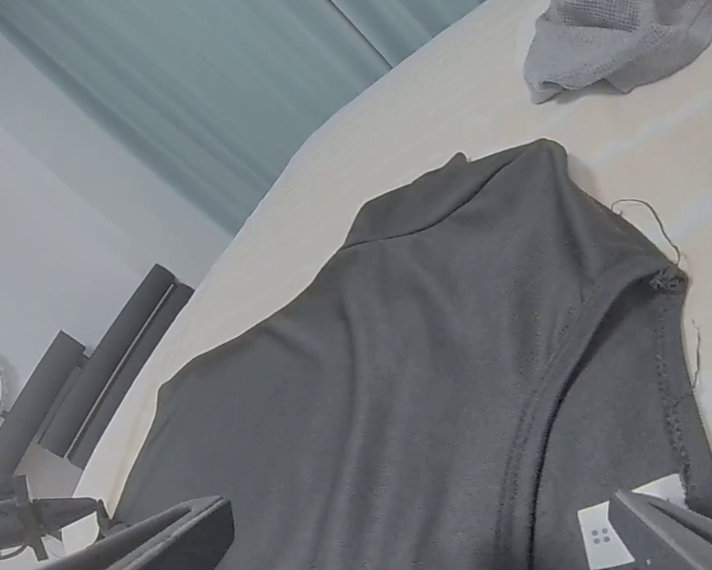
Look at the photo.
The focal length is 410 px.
Straight-line distance, point (349,85) to point (487,322)? Measure in centimetres. Tell me briefly.
Answer: distance from point (349,85) to point (487,322) is roughly 171 cm
How far off is point (487,322) from whoever took this picture? Measure in centimetres. Tell me briefly.
Answer: Measured from the camera, point (487,322) is 19 cm away.
What distance separates point (349,85) from the camera? Measure in centimetres. Tell me briefly.
Answer: Seen from the camera, point (349,85) lies at a depth of 166 cm.
How much farther from the camera is point (241,192) than point (349,53)? Measure in centimetres. Tell me briefly.
Answer: From the viewpoint, point (241,192) is farther than point (349,53) by approximately 95 cm.
